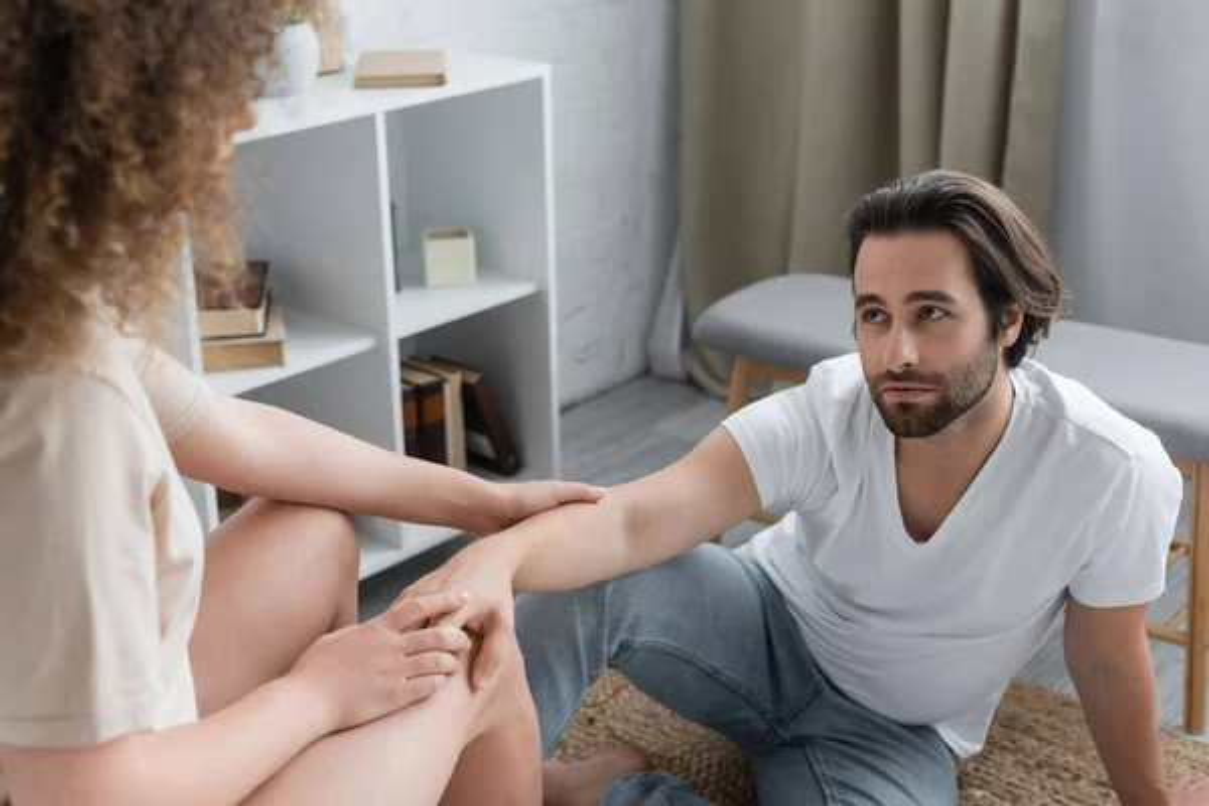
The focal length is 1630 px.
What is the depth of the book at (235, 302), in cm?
225.8
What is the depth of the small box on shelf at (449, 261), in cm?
256.2
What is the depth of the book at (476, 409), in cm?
273.2
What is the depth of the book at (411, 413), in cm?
257.0
